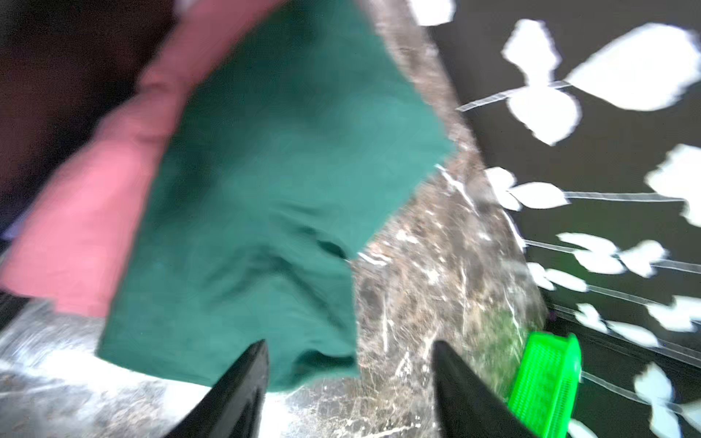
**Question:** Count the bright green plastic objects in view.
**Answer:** There is one bright green plastic object.

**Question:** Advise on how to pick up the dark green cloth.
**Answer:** Pinch it gently at an edge or corner and lift slowly so that it doesn't bunch up or drag other fabric along.

**Question:** Is 30 cm more than the distance from the fingertips to the green cloth near <283, 190>?
**Answer:** yes

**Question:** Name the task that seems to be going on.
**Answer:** Handling or folding cloths

